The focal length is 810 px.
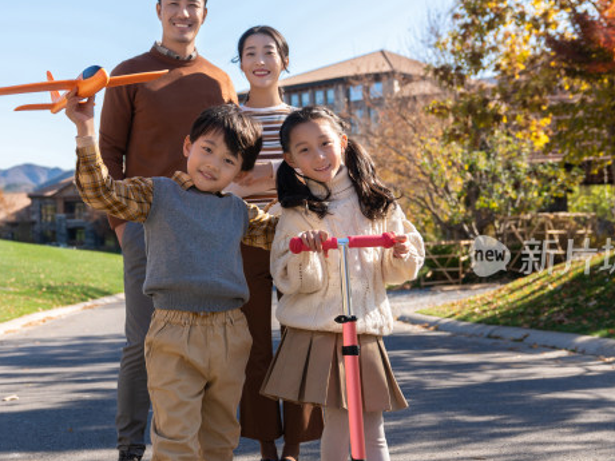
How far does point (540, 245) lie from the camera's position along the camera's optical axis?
20.8 m

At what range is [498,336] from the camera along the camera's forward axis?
10.9 m

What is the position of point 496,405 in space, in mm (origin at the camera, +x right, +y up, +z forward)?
(1314, -1226, 5760)

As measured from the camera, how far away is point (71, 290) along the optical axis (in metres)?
23.5

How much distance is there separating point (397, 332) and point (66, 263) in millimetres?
25921

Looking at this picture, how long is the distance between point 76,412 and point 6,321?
9911 millimetres

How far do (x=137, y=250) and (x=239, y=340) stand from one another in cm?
106

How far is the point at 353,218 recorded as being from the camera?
3061mm

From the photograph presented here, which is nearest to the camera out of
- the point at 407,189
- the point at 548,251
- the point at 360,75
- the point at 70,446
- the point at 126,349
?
the point at 126,349

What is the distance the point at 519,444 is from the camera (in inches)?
179

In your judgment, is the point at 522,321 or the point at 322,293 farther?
the point at 522,321

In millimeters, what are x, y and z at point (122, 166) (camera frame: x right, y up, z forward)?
(-891, 310, 3840)

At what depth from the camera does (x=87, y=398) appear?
637cm

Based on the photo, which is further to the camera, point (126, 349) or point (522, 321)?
point (522, 321)

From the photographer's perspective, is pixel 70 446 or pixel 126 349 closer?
pixel 126 349

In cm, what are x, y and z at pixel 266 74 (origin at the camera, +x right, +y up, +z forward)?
(-20, 75, 391)

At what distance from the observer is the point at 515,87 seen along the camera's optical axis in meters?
14.6

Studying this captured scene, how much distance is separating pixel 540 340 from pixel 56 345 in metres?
6.26

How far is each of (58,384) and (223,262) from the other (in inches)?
195

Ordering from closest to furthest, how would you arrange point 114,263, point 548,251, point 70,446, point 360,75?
point 70,446 → point 548,251 → point 360,75 → point 114,263

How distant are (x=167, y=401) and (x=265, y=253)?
1.13m

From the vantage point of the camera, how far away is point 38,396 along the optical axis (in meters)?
6.57

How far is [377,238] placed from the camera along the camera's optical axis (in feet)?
9.07
